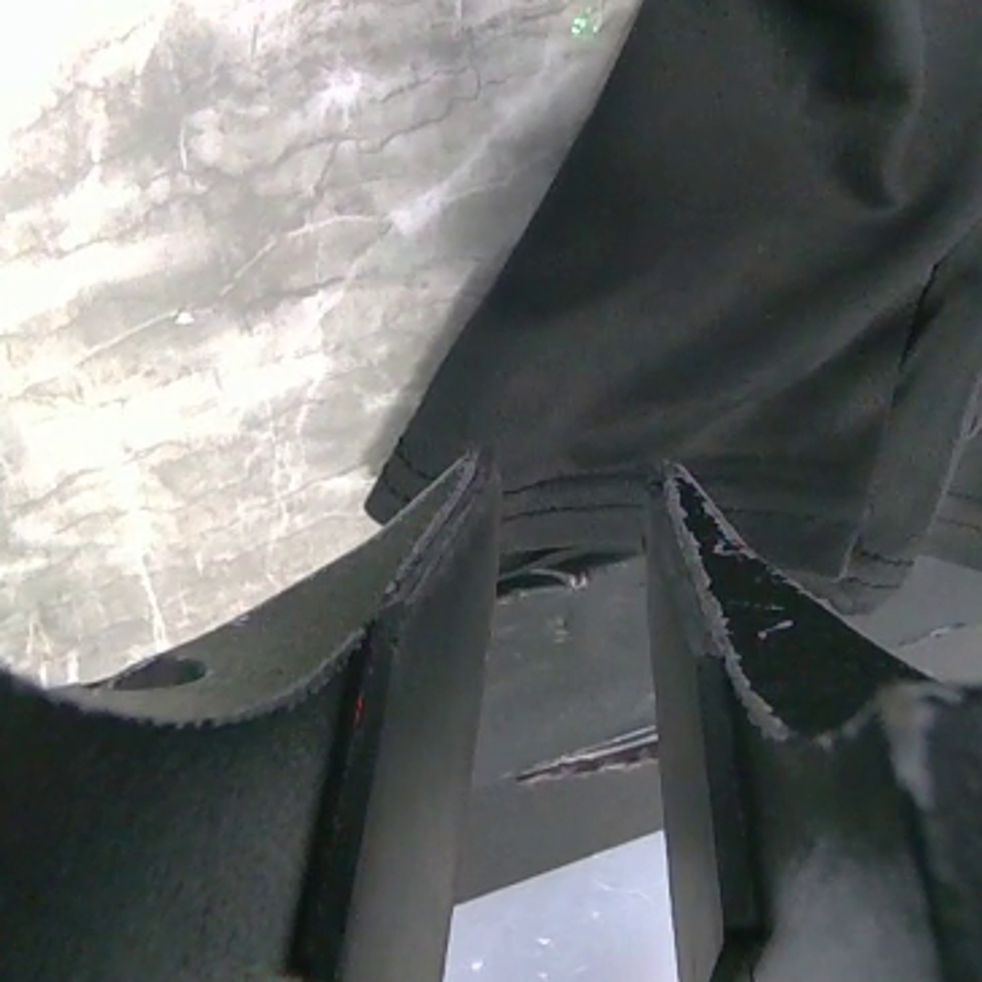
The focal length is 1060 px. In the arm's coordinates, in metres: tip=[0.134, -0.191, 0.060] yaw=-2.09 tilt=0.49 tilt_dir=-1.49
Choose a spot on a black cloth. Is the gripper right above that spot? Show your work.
Black cloth: at (972, 120)
Where the gripper would land: (468, 309)
Offset right in the image ≈ 0.088 m
Offset up in the image ≈ 0.029 m
Image right, in the arm's axes = (cos(yaw), sin(yaw)) = (cos(-2.09), sin(-2.09)) = (-0.496, -0.868)
Image up, in the arm's axes = (-sin(yaw), cos(yaw)) = (0.868, -0.496)
Move = offset right * image right + offset up * image up = 0.088 * (-0.496, -0.868) + 0.029 * (0.868, -0.496) = (-0.018, -0.091) m
New position = tip + move = (0.134, -0.191) + (-0.018, -0.091) = (0.116, -0.282) m
Distance to move = sqrt((-0.018)^2 + (-0.091)^2) = 0.093 m
Lined up (within 0.02 m)? 0.093 >= 0.02, so no
